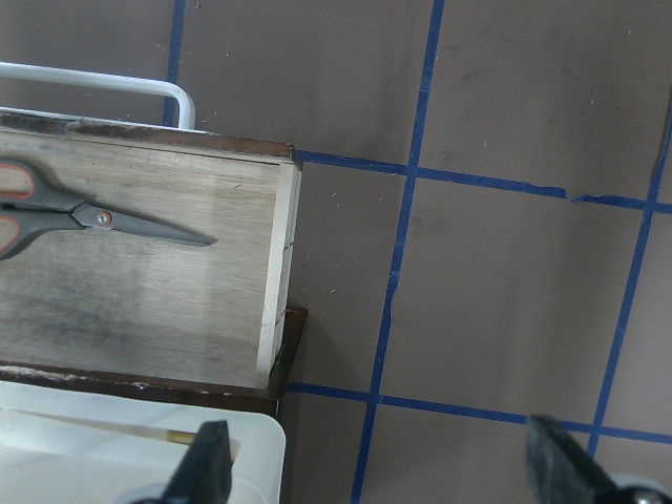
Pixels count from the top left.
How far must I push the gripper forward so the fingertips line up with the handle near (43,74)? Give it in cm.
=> Roughly 19.0 cm ahead of the tips.
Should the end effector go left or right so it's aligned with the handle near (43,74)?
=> Left, no doubt.
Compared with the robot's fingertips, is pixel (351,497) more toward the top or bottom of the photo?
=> Pixel (351,497) is nearer the bottom of the photo than the robot's fingertips.
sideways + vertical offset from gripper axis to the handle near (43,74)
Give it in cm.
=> Shift 21.7 cm left and 16.3 cm up.
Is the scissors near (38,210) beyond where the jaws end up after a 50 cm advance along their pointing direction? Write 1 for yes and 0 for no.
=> 0
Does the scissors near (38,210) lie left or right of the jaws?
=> From what I can see, left.
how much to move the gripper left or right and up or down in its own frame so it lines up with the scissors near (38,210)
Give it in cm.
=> Go 23.8 cm left and 6.8 cm up.
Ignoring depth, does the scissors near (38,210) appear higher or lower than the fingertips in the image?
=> The scissors near (38,210) is higher in the image.
